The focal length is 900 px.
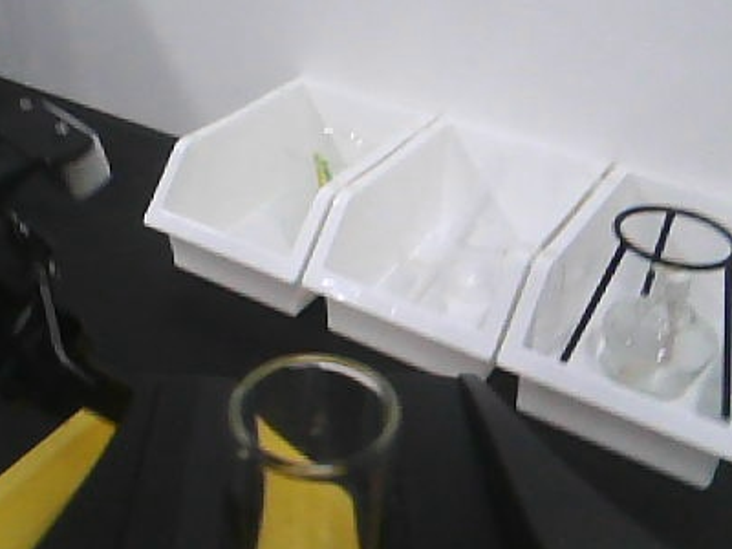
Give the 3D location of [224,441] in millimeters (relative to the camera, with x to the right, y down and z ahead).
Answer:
(-16, 19, 106)

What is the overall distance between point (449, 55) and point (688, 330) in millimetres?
305

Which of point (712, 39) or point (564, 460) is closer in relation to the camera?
point (564, 460)

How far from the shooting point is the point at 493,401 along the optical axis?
0.110 meters

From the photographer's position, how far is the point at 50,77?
1070mm

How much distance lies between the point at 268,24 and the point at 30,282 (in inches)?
20.69

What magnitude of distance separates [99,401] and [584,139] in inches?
18.81

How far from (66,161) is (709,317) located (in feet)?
1.503

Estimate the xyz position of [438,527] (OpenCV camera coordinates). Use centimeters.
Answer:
(0.7, 2.5, 9.3)

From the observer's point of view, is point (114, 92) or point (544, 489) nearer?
point (544, 489)

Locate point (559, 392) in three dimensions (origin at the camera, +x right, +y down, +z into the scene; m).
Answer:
(0.128, 0.078, 0.627)

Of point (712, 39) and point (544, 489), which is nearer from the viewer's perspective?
point (544, 489)

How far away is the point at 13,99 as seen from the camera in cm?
106.5

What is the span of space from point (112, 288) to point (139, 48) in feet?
1.123

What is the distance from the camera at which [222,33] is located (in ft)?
2.978

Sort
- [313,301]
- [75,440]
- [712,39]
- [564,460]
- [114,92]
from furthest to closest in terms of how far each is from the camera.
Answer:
1. [114,92]
2. [313,301]
3. [712,39]
4. [564,460]
5. [75,440]

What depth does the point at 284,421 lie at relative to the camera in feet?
0.370

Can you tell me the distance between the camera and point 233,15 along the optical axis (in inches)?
34.97

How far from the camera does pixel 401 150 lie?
758 millimetres

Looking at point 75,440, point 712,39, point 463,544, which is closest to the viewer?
point 463,544

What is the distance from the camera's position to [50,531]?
0.088 m

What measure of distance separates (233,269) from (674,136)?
1.204 ft

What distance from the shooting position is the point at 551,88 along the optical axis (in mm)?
760
